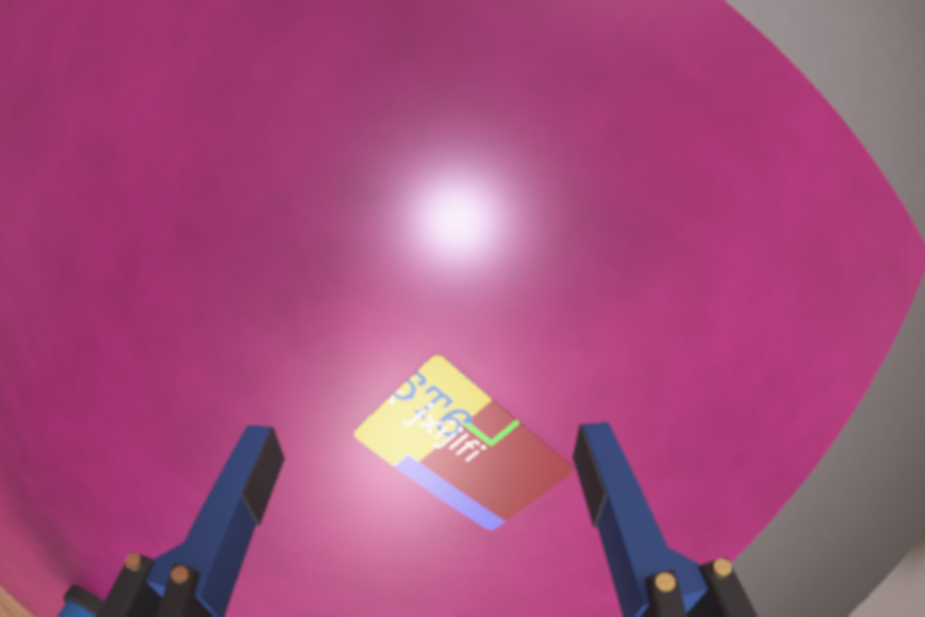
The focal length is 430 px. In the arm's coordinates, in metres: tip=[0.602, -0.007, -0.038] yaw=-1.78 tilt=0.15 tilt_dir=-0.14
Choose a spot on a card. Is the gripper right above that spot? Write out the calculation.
Card: at (461, 444)
Going straight down, the gripper lands at: (430, 383)
Gap right in the picture ≈ 0.012 m
Gap up in the picture ≈ -0.030 m
Picture right, in the arm's axes = (cos(yaw), sin(yaw)) = (cos(-1.78), sin(-1.78)) = (-0.208, -0.978)
Picture up, in the arm's axes = (-sin(yaw), cos(yaw)) = (0.978, -0.208)
Move = gap right × picture right + gap up × picture up = 0.012 × (-0.208, -0.978) + (-0.030) × (0.978, -0.208) = (-0.032, -0.005) m
Target = tip + move = (0.602, -0.007) + (-0.032, -0.005) = (0.570, -0.012) m
Distance to move = √((-0.032)² + (-0.005)²) = 0.032 m
Lined up (within 0.02 m)? 0.032 ≥ 0.02, so no
